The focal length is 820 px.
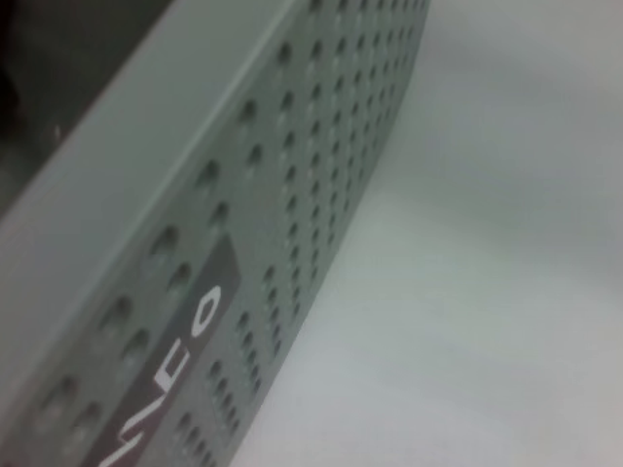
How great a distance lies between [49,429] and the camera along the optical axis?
0.09m

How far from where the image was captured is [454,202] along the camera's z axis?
0.25 m

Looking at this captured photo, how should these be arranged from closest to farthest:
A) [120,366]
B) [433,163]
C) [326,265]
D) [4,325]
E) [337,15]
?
[4,325]
[120,366]
[337,15]
[326,265]
[433,163]

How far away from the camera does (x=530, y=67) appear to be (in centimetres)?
26.9

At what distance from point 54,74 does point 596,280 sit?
0.18 m

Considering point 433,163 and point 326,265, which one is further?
point 433,163

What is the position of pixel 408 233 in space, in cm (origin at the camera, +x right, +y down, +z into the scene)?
(2.9, 0.0, 24.1)

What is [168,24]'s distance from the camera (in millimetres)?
77

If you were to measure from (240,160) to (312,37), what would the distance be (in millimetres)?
22

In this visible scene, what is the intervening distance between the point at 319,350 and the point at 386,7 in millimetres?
101

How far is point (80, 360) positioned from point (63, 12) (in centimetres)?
21.1

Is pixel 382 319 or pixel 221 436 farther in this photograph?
pixel 382 319

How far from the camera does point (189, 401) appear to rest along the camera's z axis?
0.14m

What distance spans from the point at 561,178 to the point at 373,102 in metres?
0.09

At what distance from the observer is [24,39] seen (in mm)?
268

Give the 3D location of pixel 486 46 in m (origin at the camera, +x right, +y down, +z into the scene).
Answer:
(0.058, -0.062, 0.272)

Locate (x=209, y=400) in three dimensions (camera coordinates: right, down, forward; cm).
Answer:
(-1.8, 3.0, 14.8)

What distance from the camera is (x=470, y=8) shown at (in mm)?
279

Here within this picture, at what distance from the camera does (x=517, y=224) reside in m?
0.24

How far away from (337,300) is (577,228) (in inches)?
2.99

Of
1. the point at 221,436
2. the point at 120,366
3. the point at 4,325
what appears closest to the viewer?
the point at 4,325

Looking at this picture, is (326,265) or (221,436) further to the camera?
(326,265)

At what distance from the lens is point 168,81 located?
74 mm
